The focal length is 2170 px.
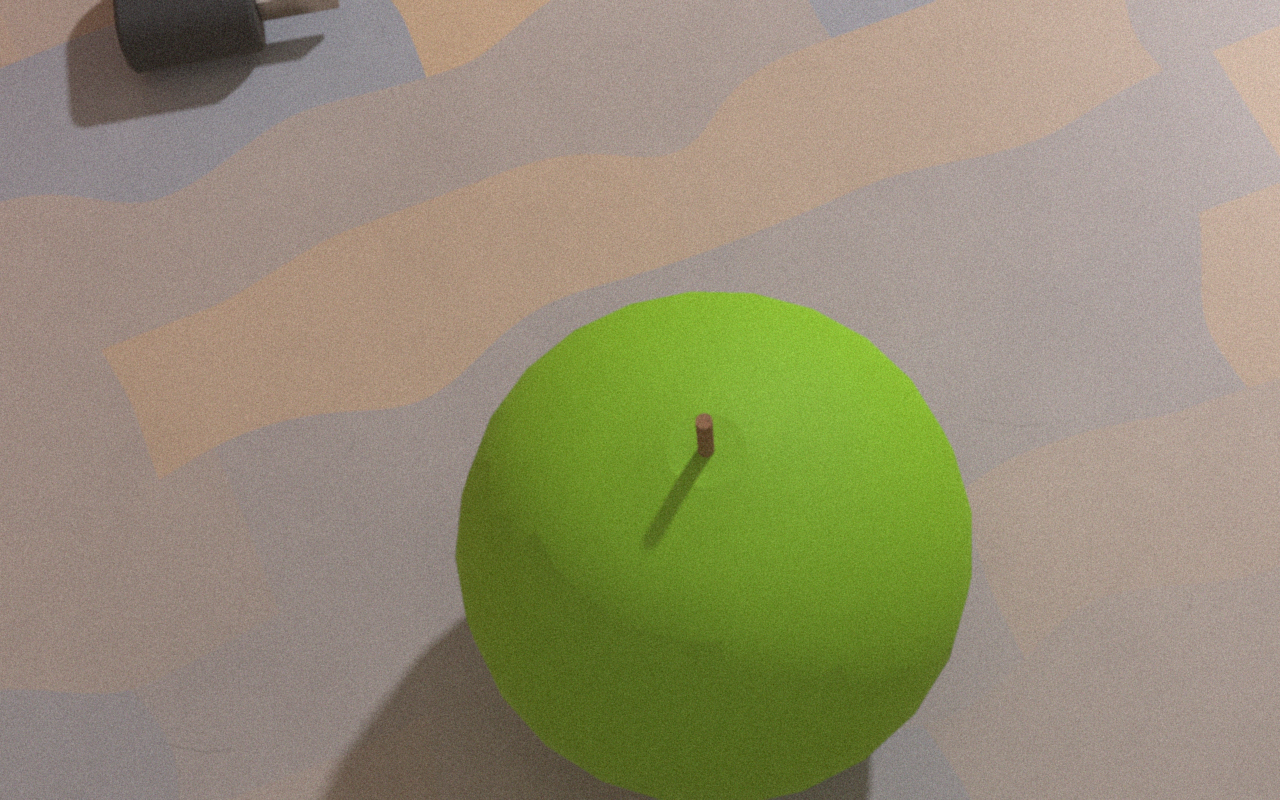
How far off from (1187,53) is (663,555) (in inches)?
7.31

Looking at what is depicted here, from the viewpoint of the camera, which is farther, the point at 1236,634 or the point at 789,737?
the point at 1236,634

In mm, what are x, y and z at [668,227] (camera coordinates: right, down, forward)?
(6, -34, 427)

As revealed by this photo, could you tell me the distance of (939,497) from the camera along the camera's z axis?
0.334 metres

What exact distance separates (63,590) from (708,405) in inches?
5.68

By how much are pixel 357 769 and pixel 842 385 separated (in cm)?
11.8

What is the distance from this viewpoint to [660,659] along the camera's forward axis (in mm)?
319

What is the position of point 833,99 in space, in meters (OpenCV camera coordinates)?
(0.039, -0.061, 0.438)

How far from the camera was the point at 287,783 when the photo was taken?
0.384 m

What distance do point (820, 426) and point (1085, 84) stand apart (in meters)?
0.144

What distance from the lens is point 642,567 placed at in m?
0.318

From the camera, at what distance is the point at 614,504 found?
12.63 inches

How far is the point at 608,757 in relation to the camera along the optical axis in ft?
1.096

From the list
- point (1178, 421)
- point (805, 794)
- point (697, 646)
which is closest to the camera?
point (697, 646)

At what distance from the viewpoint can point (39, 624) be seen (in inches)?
15.72

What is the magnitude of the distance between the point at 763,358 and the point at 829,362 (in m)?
0.011

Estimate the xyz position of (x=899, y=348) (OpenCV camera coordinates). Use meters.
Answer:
(0.049, -0.010, 0.413)

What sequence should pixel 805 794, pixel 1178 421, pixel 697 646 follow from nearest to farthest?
pixel 697 646 → pixel 805 794 → pixel 1178 421

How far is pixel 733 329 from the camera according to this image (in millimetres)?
336

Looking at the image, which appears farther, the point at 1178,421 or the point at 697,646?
the point at 1178,421

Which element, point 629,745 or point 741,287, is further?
point 741,287

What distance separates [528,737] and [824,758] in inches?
2.77

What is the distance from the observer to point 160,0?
17.22 inches
